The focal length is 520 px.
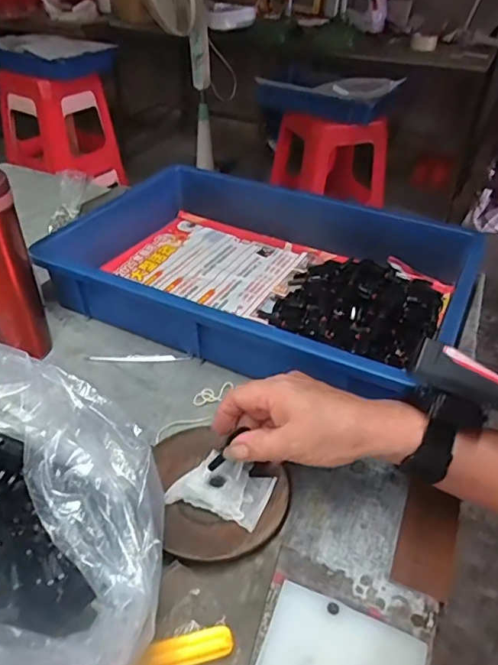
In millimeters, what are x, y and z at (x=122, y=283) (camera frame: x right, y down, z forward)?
(-123, -48, 508)

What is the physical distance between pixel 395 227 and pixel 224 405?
0.377 meters

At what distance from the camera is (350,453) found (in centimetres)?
34.7

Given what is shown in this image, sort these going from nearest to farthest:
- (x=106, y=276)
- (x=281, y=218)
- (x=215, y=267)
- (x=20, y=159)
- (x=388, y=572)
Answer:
(x=388, y=572) → (x=106, y=276) → (x=215, y=267) → (x=281, y=218) → (x=20, y=159)

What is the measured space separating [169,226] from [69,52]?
1.516m

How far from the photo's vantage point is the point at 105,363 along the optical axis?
0.530 meters

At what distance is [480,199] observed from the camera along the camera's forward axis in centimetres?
226.4

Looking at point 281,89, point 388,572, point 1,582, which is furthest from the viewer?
point 281,89

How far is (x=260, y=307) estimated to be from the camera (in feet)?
1.972

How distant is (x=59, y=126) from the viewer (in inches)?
80.85

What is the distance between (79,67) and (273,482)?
1932mm

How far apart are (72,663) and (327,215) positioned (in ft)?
1.885

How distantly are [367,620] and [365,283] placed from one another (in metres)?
0.370

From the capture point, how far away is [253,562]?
371 millimetres

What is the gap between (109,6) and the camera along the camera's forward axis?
243.3 cm

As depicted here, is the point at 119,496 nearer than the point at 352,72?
Yes

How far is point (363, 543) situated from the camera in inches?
15.21

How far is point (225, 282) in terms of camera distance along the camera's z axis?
2.085 feet

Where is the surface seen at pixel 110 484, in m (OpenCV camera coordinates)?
(-0.084, 0.092, 0.320)

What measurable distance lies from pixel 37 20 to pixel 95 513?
251.0cm

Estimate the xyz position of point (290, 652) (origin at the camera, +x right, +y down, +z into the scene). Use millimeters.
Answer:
(25, 190, 319)

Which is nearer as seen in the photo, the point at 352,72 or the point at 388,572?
the point at 388,572

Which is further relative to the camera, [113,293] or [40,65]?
[40,65]
